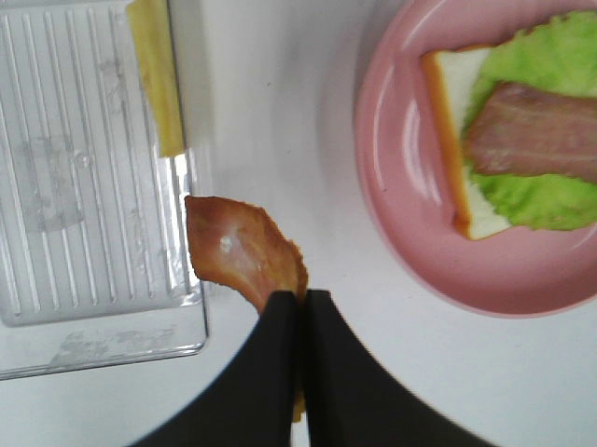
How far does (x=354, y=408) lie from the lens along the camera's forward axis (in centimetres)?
6.8

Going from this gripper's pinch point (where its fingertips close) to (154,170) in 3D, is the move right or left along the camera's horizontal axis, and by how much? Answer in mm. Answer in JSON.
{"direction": "left", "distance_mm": 81}

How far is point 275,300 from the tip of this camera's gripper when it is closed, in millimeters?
15

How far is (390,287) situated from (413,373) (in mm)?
63

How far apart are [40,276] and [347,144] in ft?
0.637

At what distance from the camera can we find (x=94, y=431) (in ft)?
0.948

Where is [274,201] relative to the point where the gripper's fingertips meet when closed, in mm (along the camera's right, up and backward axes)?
(-13, 32, -154)

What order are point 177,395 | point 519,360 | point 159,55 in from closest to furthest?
point 159,55 → point 177,395 → point 519,360

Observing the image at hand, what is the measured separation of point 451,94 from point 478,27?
4.6 centimetres

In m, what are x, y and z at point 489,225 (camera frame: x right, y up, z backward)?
(0.110, -0.013, -0.264)

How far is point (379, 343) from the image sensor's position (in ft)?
0.980

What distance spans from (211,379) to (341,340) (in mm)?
227

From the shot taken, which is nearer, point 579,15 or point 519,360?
point 579,15

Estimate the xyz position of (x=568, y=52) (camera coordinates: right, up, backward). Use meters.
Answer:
(0.145, 0.080, -0.248)

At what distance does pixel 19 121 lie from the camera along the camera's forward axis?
0.827ft

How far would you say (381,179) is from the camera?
271 mm

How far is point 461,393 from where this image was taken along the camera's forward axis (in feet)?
1.020

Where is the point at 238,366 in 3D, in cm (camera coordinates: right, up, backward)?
(-1.0, -2.9, -8.2)

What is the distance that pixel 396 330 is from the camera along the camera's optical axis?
0.298 m

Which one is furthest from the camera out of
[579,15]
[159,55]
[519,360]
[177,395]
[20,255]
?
[519,360]

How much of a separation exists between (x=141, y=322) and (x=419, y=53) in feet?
0.744

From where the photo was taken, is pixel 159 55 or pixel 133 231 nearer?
pixel 159 55

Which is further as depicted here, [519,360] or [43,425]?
[519,360]

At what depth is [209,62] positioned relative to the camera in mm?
256

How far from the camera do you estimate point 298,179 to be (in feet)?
0.898

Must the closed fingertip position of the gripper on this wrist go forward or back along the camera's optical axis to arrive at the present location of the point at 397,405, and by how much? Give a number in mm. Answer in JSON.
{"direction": "back", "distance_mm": 52}
